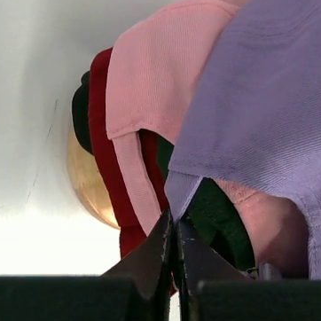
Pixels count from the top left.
How much distance separates the camera from the pink cap at 158,67? 7 inches
camera to the dark cap at 224,218 distance pls 6 inches
Say which is more distant from the camera: the point at 78,21 or the point at 298,40. the point at 78,21
Tell me how far into the scene the point at 51,191 sits, measured from the camera. 13 inches
